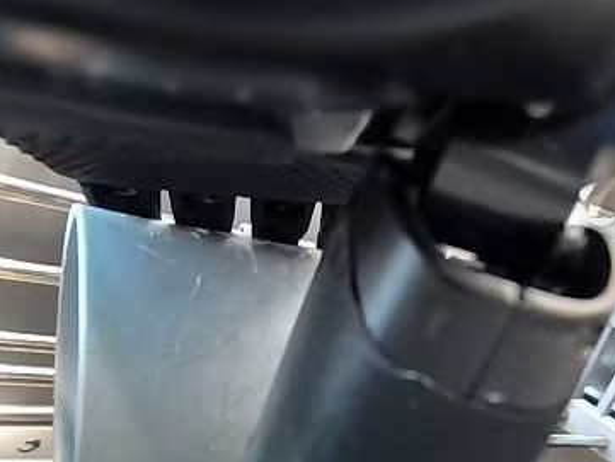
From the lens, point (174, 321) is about 4.1 inches away.
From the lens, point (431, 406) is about 2.3 inches away.
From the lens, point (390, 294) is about 2.3 inches away.
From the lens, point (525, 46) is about 2.1 inches away.
